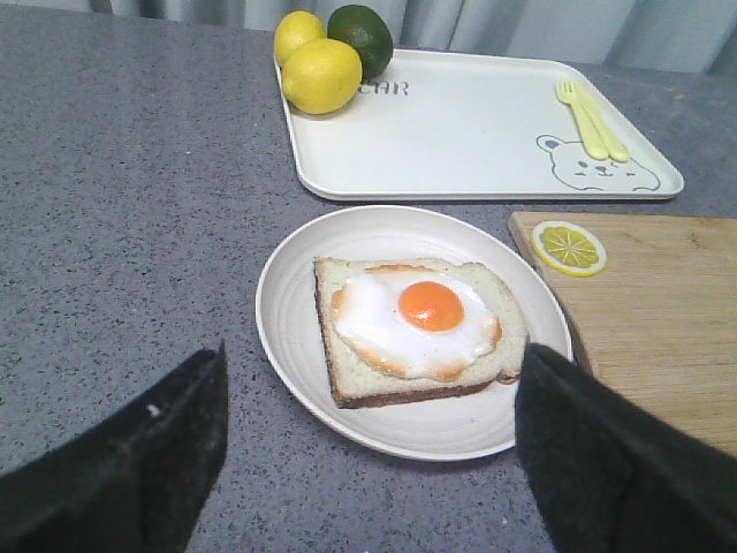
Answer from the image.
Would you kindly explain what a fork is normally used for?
A fork is normally used for picking up food and eating it.

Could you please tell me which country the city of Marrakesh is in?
Marrakesh is in Morocco.

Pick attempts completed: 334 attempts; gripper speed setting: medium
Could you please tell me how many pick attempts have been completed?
334 attempts.

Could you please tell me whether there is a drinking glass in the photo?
No, there is no drinking glass in the photo.

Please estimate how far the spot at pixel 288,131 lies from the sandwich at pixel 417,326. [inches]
The distance is about 10.0 inches.

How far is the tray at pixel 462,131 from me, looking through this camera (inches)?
It's 22.5 inches away.

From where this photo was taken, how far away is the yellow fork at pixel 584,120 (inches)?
The camera is 24.4 inches from the yellow fork at pixel 584,120.

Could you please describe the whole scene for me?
A round, pale plate holding a slice of bread topped with a fried egg sits on a dark, speckled surface. Behind it is a white tray with a bear drawing and a yellow fork, with yellow and dark green fruit-like objects at its left corner. On the right is a wooden board with a lemon slice near its edge.

